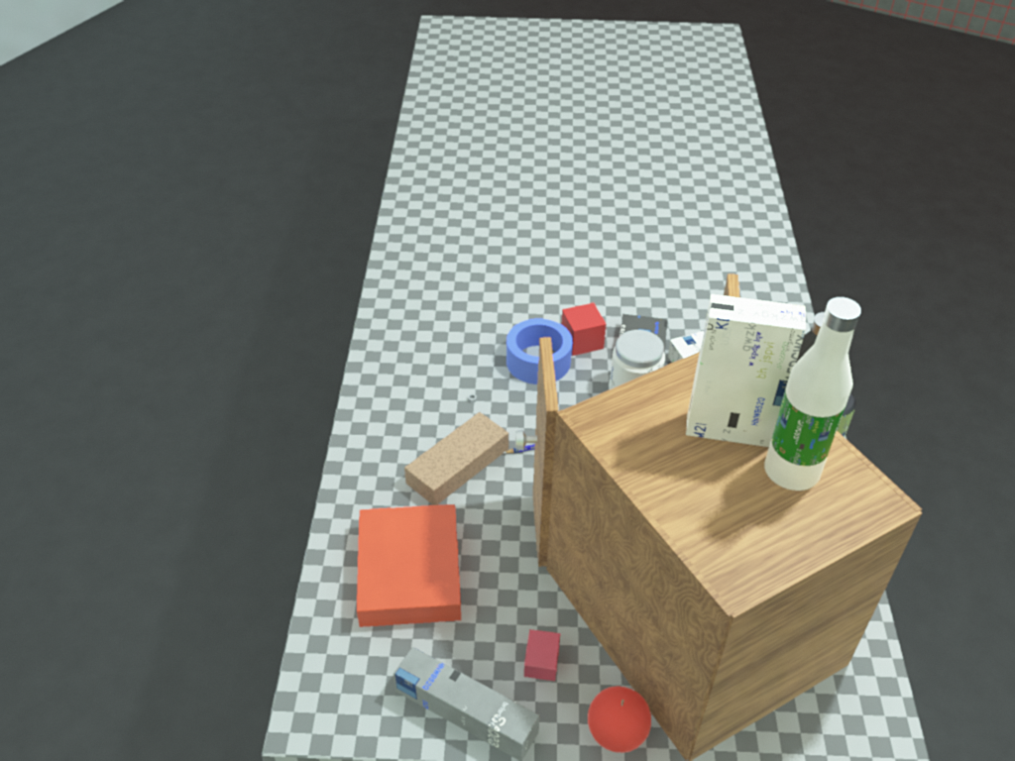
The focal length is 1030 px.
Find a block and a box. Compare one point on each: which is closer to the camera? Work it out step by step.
Block: pixel (585, 328), depth: about 165.4 cm
Box: pixel (407, 566), depth: about 134.7 cm
Comparison: 134.7 < 165.4
Closer to the camera: box
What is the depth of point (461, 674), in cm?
123.1
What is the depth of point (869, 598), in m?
1.168
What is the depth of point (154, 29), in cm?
392.5
